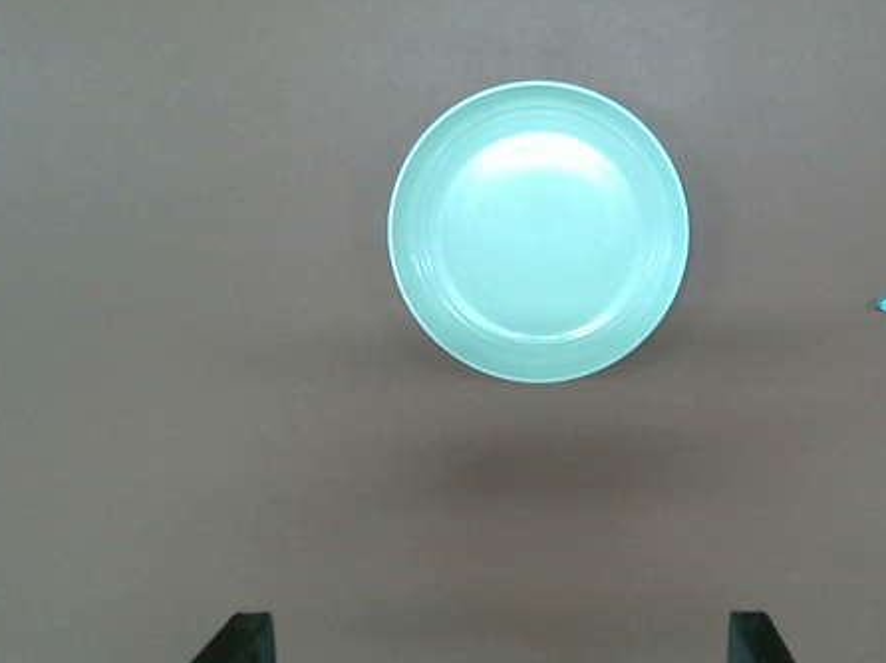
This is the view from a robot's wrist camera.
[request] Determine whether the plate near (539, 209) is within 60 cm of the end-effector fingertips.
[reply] Yes
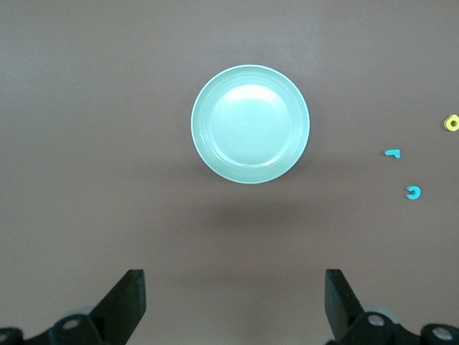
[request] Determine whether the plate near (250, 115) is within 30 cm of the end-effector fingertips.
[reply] No
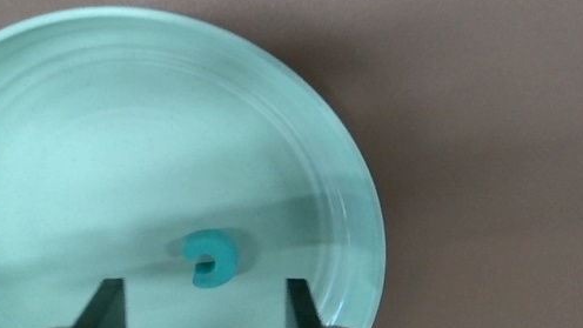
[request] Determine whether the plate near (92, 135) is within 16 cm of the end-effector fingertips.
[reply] Yes
